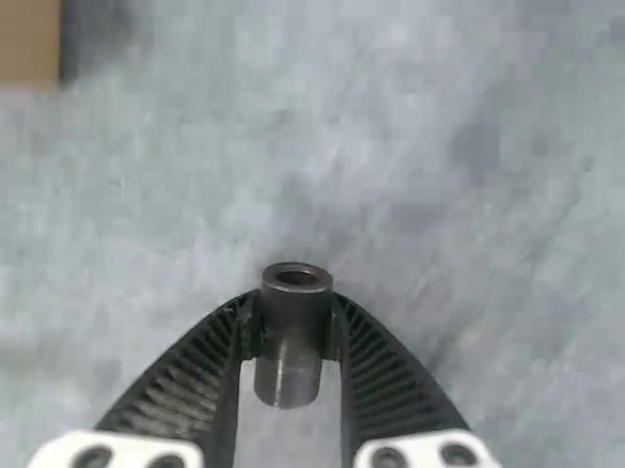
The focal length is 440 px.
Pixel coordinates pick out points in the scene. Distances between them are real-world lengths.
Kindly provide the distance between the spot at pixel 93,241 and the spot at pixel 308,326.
Looks like 2.5 in.
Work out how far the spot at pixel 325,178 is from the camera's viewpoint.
Maybe 4.8 in.
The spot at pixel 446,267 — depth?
The spot at pixel 446,267 sits about 5.1 in away.
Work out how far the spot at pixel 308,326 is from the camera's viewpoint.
Roughly 4.3 in from the viewpoint.
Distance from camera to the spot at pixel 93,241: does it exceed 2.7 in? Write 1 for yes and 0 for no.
1
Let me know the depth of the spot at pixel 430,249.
It's roughly 5.0 in from the lens.
